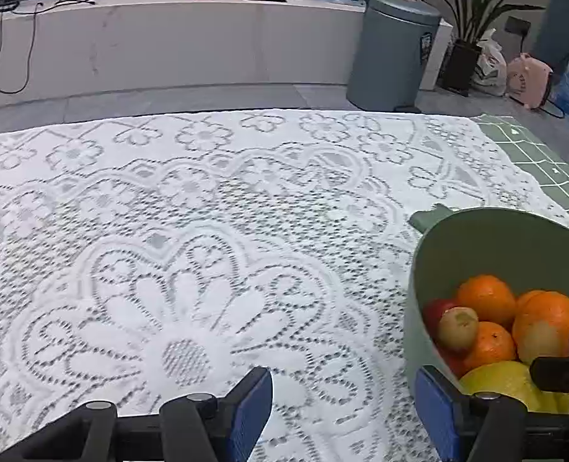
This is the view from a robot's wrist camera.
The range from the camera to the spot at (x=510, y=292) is 0.296 meters.
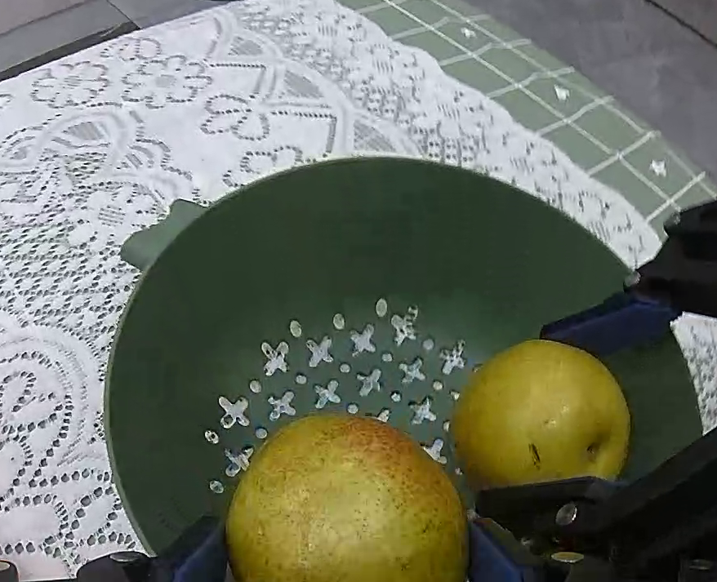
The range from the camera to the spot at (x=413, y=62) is 0.447 meters.
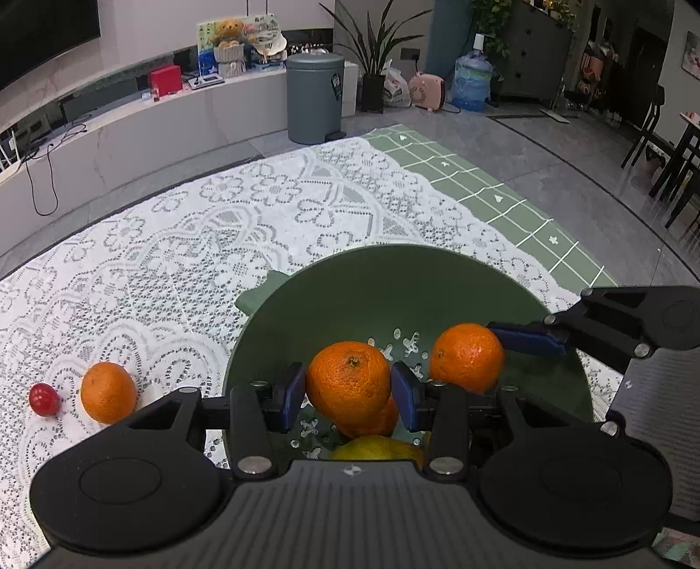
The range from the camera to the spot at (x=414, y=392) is 0.110 meters.
